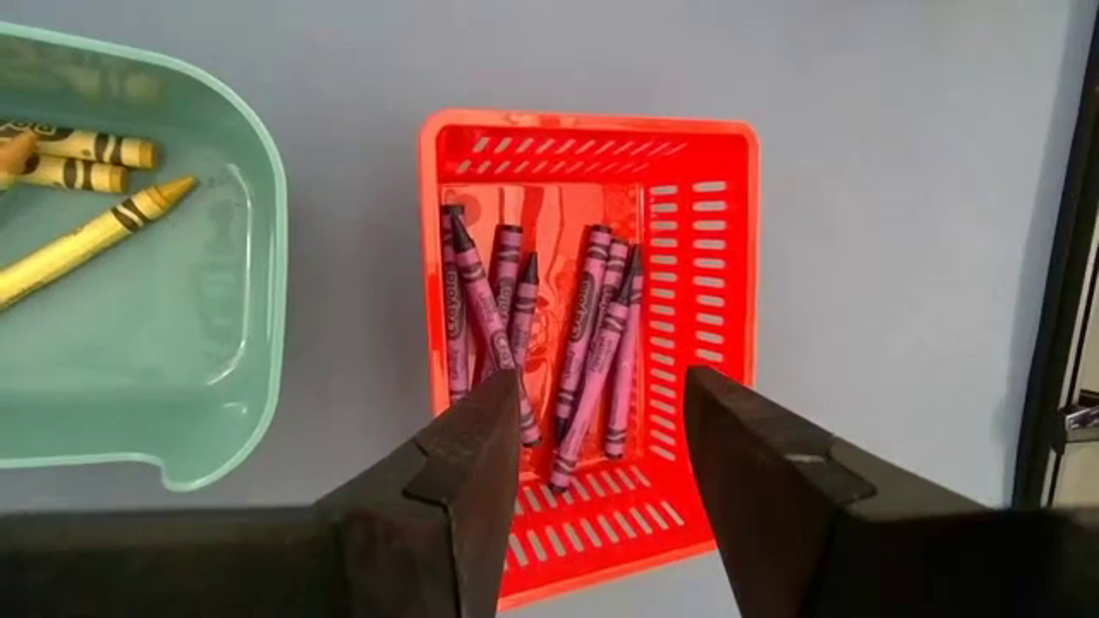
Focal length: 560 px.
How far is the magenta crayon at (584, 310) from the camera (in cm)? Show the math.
Real size ~ 9.0 cm
Endpoints: (558, 440), (602, 224)
Size in the image = sqrt((602 - 558)**2 + (440 - 224)**2) = 220 px
Distance from the camera = focal length * real size / size in the image = 560 * 9.0 / 220 = 22.9 cm
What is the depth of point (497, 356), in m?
0.21
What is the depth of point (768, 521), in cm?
7.5
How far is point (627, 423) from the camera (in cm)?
25.0
